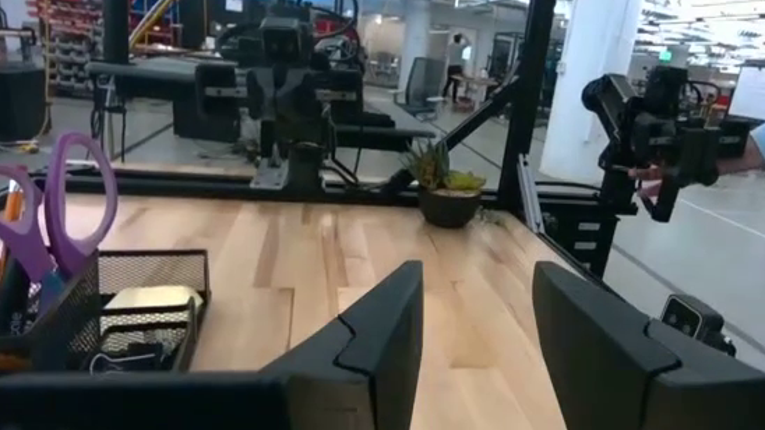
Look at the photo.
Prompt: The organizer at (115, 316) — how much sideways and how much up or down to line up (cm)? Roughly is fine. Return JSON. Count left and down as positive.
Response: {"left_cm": 28, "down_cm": 16}

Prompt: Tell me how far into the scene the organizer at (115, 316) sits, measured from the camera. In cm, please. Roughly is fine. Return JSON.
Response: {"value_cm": 36}

